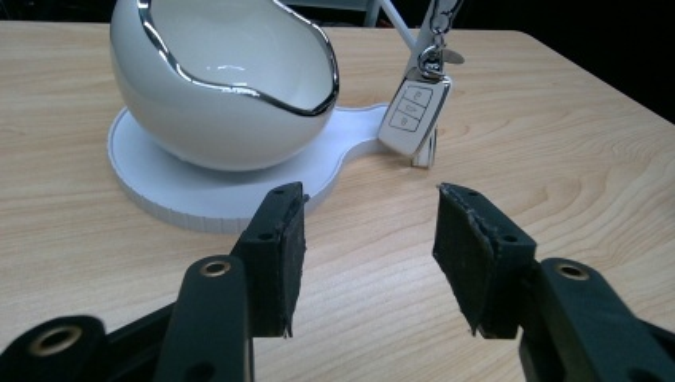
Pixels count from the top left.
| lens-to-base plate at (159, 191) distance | 21 cm |
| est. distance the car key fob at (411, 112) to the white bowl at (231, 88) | 14 cm |
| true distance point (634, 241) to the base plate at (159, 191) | 37 cm |
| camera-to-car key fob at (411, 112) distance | 26 cm |
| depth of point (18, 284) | 17 cm |
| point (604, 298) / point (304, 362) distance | 15 cm |
